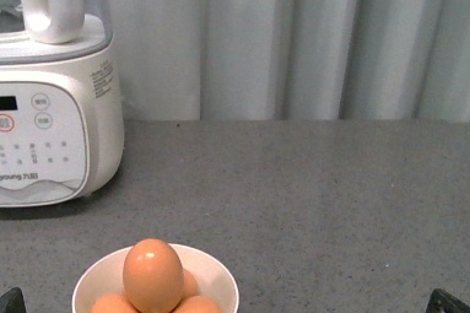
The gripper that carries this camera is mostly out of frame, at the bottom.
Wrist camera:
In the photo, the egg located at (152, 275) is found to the left of the gripper.
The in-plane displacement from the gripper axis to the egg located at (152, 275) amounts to 0.025 m to the left and 0.145 m down.
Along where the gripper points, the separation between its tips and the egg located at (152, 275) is 0.183 m.
